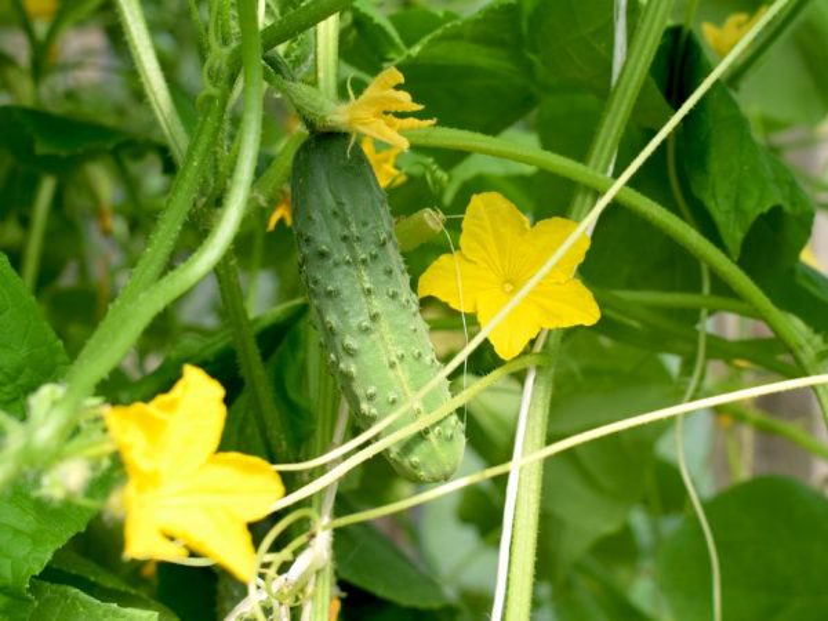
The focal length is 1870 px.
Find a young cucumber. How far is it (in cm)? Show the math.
Pixel: (369, 302)
Endpoints: (311, 137), (429, 479)
Size in the image = √((429 - 311)² + (479 - 137)²) = 362 px
True size ≈ 10.2 cm
Depth = focal length × true size / size in the image = 1870 × 10.2 / 362 = 52.7 cm
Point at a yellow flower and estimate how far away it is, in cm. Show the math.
Pixel: (189, 479)
Endpoints: (156, 396), (239, 578)
Size in the image = √((239 - 156)² + (578 - 396)²) = 200 px
True size ≈ 4.6 cm
Depth = focal length × true size / size in the image = 1870 × 4.6 / 200 = 43.0 cm
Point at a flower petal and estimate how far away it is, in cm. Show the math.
Pixel: (229, 487)
Endpoints: (163, 490), (283, 486)
Size in the image = √((283 - 163)² + (490 - 486)²) = 120 px
True size ≈ 2.8 cm
Depth = focal length × true size / size in the image = 1870 × 2.8 / 120 = 43.6 cm
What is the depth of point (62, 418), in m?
0.410
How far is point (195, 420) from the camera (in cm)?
43.6
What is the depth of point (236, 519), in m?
0.437
